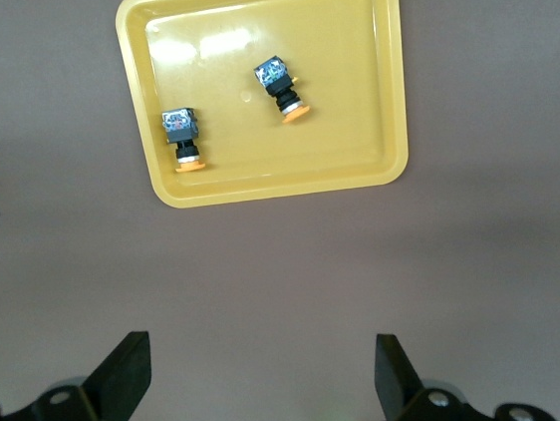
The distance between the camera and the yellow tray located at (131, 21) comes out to 46.3 centimeters.
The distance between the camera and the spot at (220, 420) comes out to 64.5 centimeters.
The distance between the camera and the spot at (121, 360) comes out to 12.9 centimeters.
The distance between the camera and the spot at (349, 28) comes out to 46.2 centimeters.
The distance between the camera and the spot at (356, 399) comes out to 60.7 centimeters.
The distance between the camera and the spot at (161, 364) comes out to 62.5 centimeters.
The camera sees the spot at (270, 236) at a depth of 54.7 centimeters.
